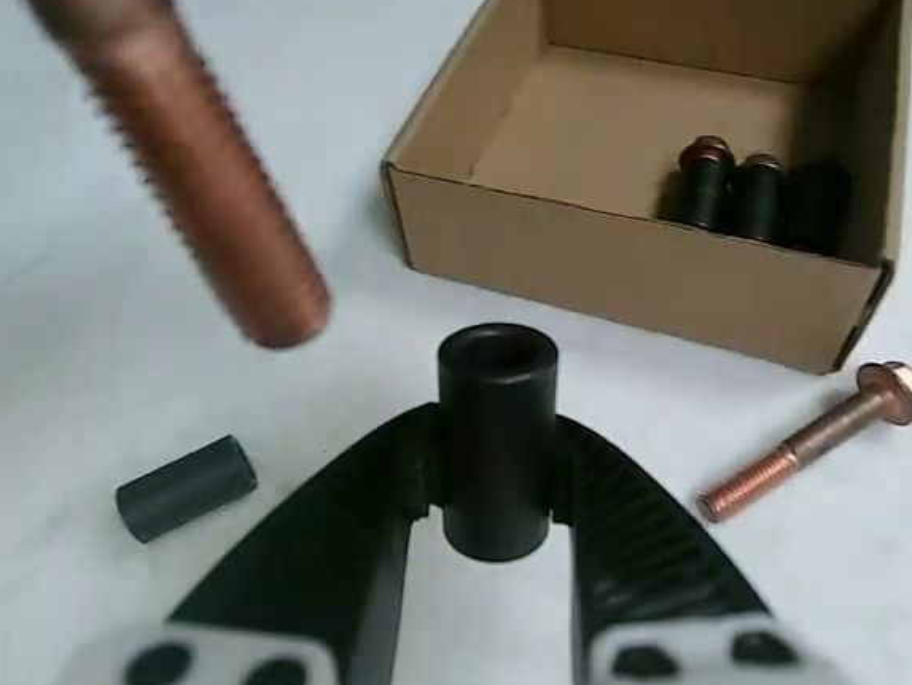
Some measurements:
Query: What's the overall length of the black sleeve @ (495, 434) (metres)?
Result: 0.042 metres.
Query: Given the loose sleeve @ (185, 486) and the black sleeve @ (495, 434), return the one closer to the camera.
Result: The black sleeve.
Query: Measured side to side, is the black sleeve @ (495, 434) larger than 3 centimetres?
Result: Nope.
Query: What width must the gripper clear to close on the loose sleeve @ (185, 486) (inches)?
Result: 0.7 inches.
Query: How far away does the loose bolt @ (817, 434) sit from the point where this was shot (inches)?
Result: 8.2 inches.
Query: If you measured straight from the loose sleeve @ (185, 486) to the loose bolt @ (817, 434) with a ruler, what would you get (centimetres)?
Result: 18.0 centimetres.
